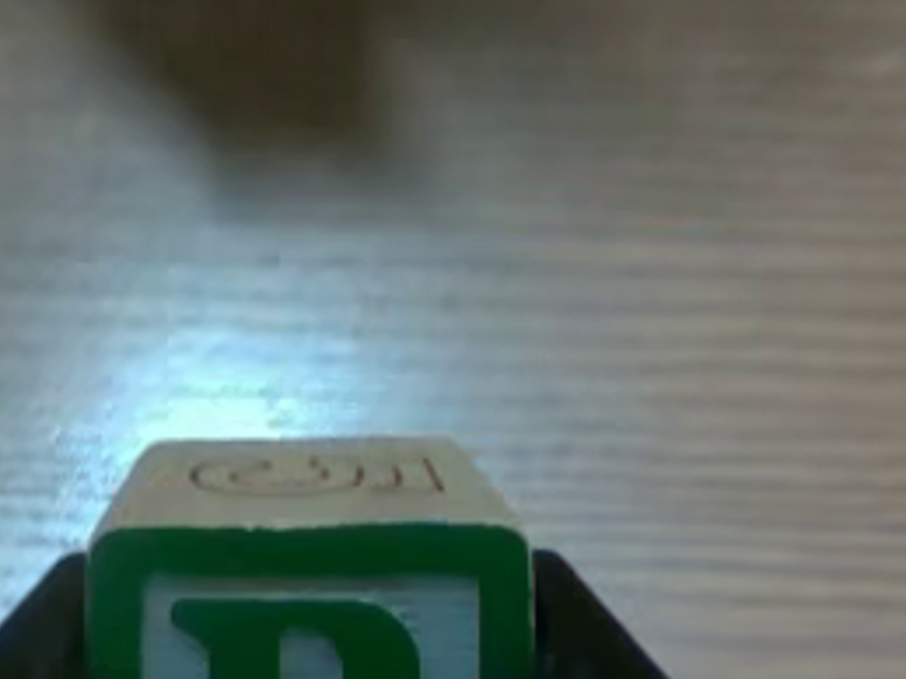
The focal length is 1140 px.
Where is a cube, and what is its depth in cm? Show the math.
Pixel: (306, 568)
Edge pixels: (89, 645), (529, 645)
Size in pixels = 529 - 89 = 440 px
Actual size ≈ 3.0 cm
Distance = focal length × actual size / size in pixels = 1140 × 3.0 / 440 = 7.8 cm
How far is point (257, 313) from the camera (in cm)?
15.6
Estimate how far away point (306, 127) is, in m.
0.15
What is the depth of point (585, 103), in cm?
15.1
